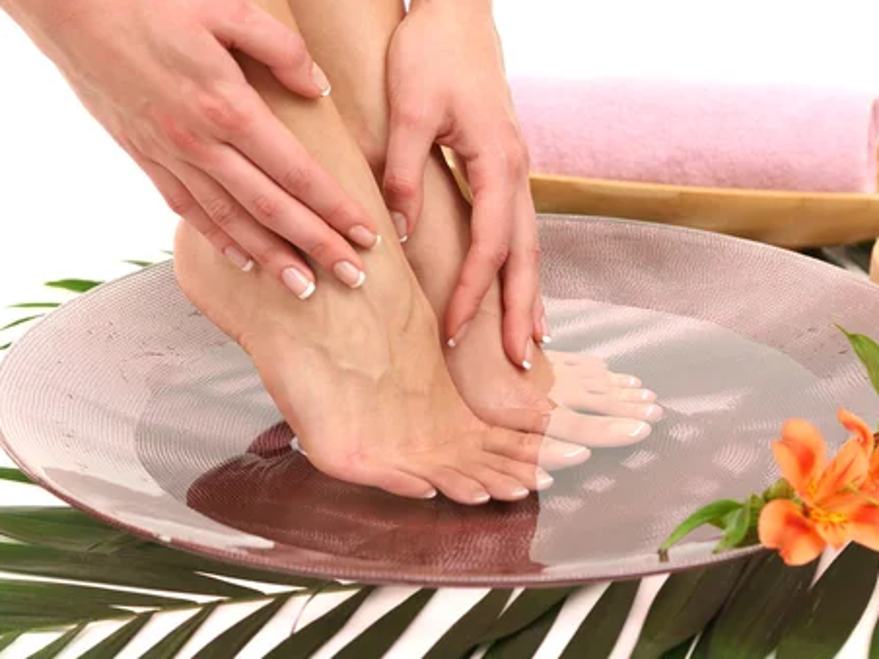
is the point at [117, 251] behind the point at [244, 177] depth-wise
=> yes
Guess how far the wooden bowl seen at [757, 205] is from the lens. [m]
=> 1.62
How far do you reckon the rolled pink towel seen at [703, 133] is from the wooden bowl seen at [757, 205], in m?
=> 0.09
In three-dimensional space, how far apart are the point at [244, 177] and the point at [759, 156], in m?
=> 0.53
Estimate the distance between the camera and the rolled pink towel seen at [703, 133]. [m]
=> 1.69
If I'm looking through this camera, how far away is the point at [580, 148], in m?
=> 1.70
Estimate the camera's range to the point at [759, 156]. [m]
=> 1.68
